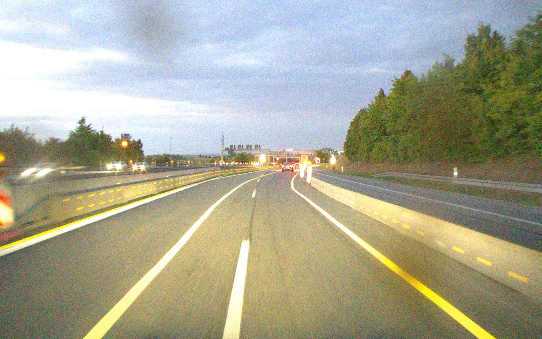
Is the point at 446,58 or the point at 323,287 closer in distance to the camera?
the point at 323,287

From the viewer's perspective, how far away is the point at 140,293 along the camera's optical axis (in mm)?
6343

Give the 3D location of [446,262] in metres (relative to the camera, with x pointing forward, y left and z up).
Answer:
(8.44, -2.72, -1.37)

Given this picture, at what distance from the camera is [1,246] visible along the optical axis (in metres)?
9.36

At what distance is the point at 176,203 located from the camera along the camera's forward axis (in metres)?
19.3

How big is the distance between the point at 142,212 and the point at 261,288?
9.70 m

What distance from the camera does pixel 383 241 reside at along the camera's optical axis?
10614 millimetres

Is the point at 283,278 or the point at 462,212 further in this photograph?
the point at 462,212

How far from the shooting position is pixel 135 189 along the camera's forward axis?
20.4 m

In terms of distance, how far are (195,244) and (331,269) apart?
3.13m

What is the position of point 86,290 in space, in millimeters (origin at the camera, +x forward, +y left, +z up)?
(6365, 2155, -1342)

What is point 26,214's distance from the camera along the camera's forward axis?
40.2 ft

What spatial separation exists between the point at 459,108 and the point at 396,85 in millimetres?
22019

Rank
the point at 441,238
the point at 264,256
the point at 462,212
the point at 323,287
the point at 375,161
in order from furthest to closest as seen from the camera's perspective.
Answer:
1. the point at 375,161
2. the point at 462,212
3. the point at 441,238
4. the point at 264,256
5. the point at 323,287

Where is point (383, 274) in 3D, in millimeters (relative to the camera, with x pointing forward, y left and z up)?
(7529, -1545, -1375)

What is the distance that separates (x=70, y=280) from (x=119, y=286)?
0.71 metres

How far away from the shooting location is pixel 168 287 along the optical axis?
660cm

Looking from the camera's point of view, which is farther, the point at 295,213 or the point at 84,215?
the point at 295,213

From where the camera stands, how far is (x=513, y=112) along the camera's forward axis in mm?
33785

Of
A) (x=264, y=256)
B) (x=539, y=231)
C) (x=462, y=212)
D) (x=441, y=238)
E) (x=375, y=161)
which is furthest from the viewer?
(x=375, y=161)

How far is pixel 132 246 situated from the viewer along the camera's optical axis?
377 inches

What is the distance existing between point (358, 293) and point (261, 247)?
3521 millimetres

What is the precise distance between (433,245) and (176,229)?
542 cm
